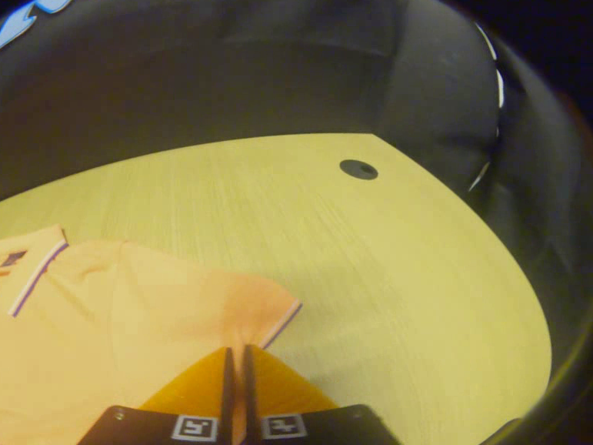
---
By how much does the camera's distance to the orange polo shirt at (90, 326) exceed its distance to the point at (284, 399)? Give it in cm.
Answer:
4 cm
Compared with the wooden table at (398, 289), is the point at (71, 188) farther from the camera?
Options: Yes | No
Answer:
Yes
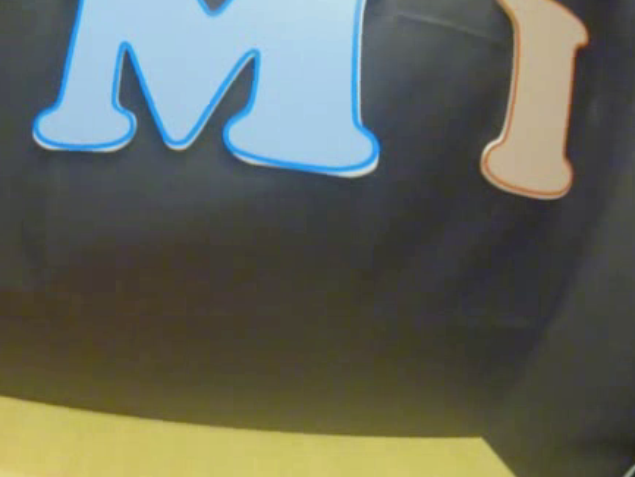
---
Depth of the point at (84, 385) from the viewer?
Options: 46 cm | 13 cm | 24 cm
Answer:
46 cm
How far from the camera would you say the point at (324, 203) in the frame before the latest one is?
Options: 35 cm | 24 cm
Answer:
24 cm
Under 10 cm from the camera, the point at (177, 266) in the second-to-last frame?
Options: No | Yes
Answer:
No
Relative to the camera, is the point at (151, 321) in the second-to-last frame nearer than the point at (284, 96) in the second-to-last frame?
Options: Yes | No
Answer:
Yes
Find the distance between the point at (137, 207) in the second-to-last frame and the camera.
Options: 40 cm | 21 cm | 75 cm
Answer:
21 cm
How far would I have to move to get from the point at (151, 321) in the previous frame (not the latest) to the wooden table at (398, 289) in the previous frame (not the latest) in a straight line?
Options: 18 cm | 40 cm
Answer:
18 cm
